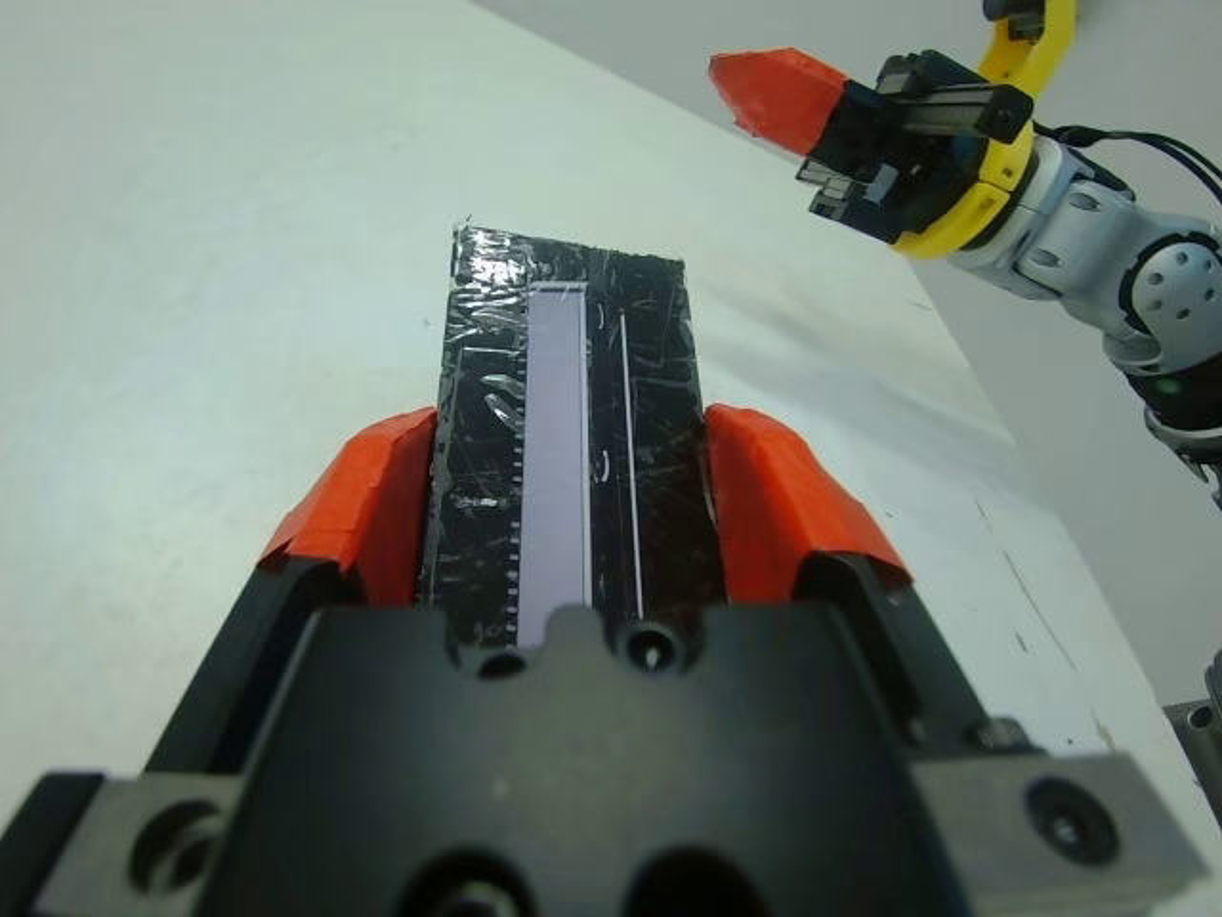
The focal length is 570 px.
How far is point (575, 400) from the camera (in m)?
0.121
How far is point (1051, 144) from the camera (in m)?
0.231
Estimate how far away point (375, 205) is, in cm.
27.4
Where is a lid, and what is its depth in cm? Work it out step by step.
Location: (564, 325)
Edges: (436, 437), (703, 437)
Apparent size = 703 - 436 = 267 px
True size ≈ 5.5 cm
Distance = focal length * true size / apparent size = 570 * 5.5 / 267 = 11.7 cm
